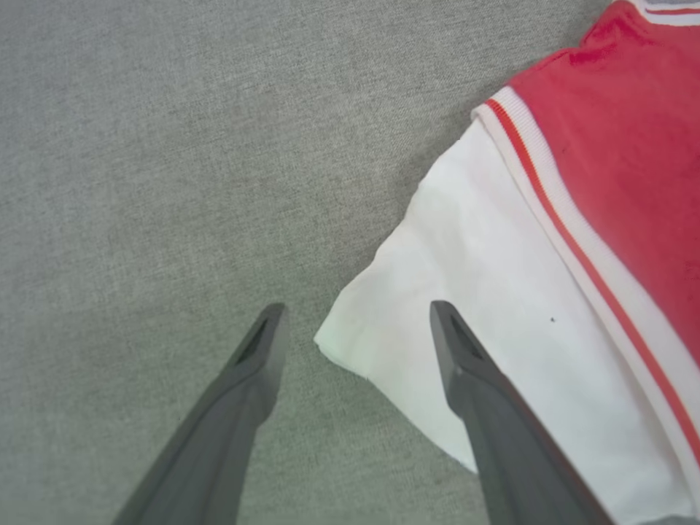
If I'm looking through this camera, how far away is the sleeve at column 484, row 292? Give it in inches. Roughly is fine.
~5 inches

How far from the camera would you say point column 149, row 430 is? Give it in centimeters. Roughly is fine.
~14 centimeters

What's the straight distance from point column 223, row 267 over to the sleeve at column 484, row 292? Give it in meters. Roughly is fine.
~0.10 meters

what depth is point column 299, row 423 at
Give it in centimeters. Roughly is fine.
~14 centimeters

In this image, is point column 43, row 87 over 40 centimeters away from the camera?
No

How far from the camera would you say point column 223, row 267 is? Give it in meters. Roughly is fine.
~0.15 meters

